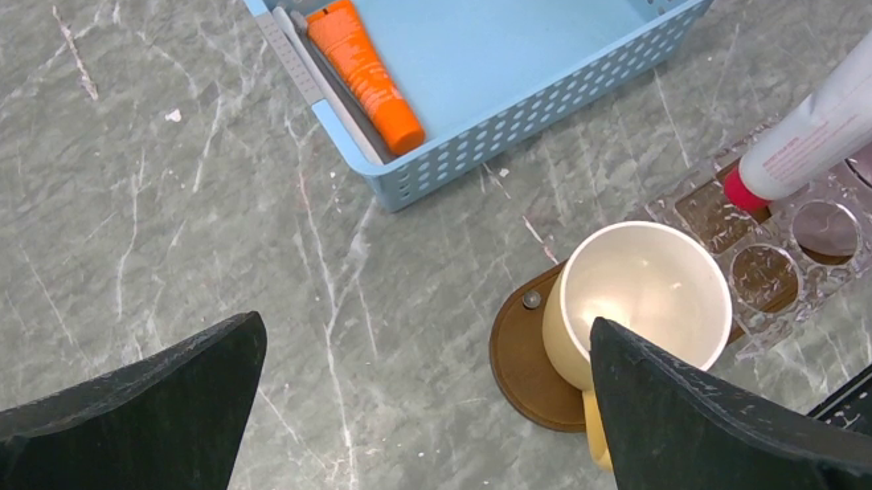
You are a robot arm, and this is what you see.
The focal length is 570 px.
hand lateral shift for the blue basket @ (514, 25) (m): 0.056 to the right
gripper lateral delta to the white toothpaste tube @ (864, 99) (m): 0.176 to the right
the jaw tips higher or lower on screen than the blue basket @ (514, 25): lower
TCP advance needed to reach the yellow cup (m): 0.107
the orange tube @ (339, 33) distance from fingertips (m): 0.364
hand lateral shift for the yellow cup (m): 0.109 to the right
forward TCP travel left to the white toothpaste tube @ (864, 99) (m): 0.119
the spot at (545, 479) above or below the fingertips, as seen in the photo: below
